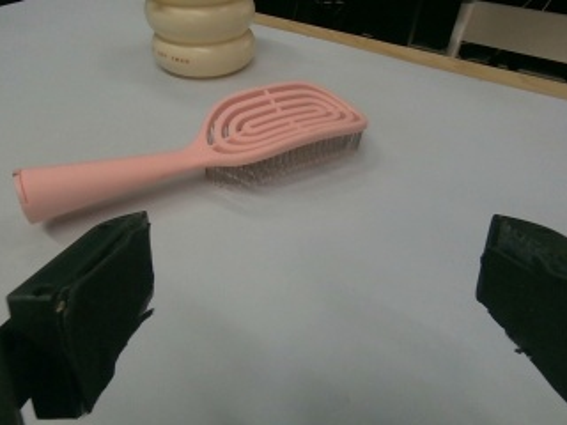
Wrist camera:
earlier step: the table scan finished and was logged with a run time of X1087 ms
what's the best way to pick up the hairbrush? grip it by the handle
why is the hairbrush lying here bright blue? the hairbrush isn't blue, it's pink.
Depth estimate for the brush at pixel x=256, y=140, please. Answer in a sentence. The brush at pixel x=256, y=140 sits about 23.8 cm away.
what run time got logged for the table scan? the table scan's run time was logged as X1087 ms.
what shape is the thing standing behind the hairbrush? it looks like rounded rings stacked on top of each other.
